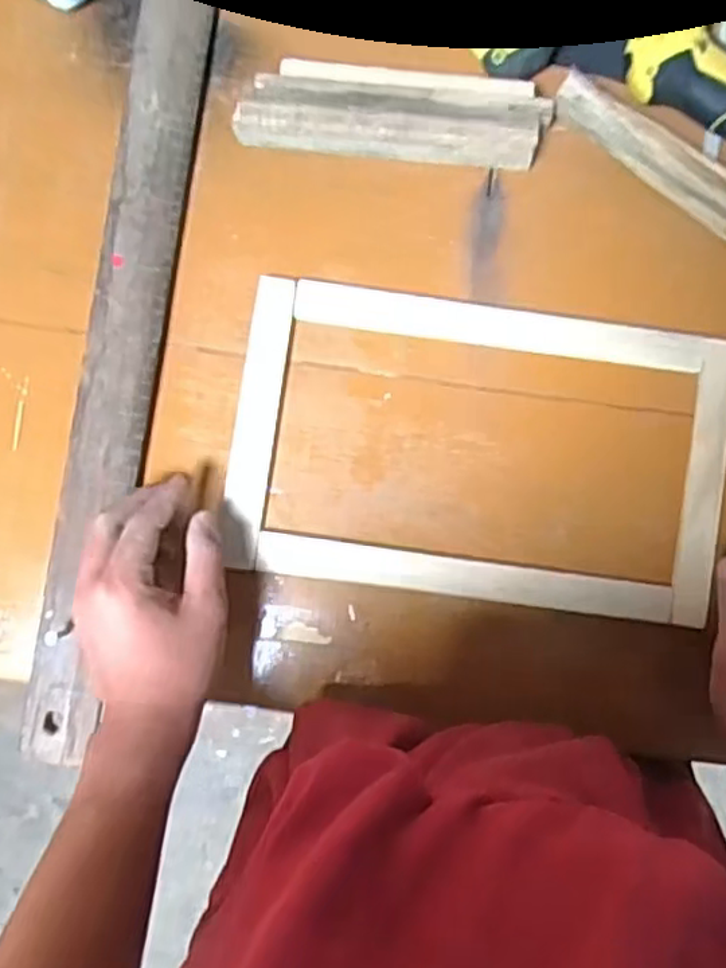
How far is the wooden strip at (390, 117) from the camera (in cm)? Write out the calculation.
Opposite edges: (234, 106), (544, 136)
Real span: about 22.0 cm
Span in the image = sqrt((544 - 234)^2 + (136 - 106)^2) = 311 px
Focal length: about 800 px
Depth = focal length * real span / span in the image = 800 * 22.0 / 311 = 56.6 cm
